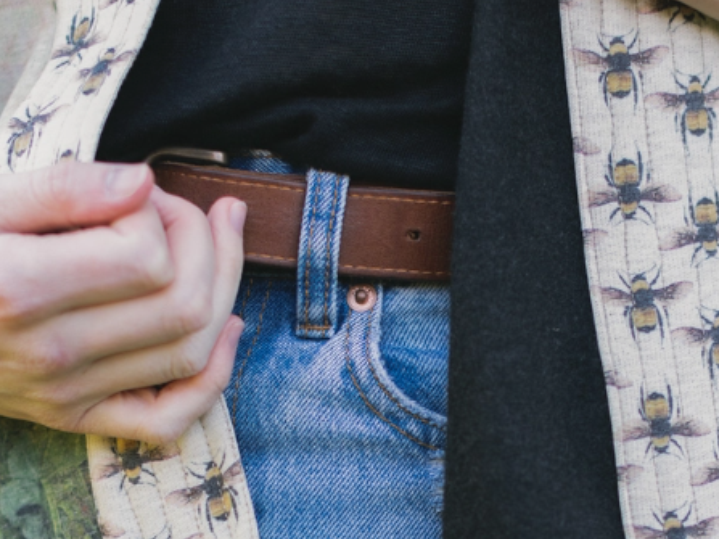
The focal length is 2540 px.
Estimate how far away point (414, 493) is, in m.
0.96
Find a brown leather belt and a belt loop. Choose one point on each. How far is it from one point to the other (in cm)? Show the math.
Brown leather belt: at (365, 229), depth ~ 95.7 cm
Belt loop: at (319, 253), depth ~ 95.2 cm
Gap across the image ~ 2.0 cm
Depth gap = 95.7 - 95.2 = 0.5 cm
Distance = sqrt(gap across the image**2 + depth gap**2) = sqrt(2.0**2 + 0.5**2) = 2.1 cm
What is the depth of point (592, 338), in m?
0.94
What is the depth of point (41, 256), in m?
0.90
